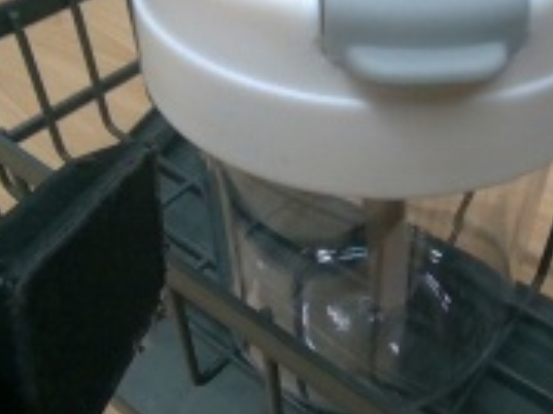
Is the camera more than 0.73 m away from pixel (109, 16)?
nope
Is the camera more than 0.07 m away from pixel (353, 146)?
yep
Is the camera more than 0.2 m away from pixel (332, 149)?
nope
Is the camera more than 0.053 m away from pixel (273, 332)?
yep
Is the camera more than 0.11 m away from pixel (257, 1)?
nope
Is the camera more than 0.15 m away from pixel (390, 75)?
nope
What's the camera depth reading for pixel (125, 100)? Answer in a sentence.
The estimated depth of pixel (125, 100) from the camera is 0.335 m.
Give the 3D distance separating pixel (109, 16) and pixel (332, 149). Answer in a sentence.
As the crow flies, pixel (109, 16) to pixel (332, 149) is 0.331 m.
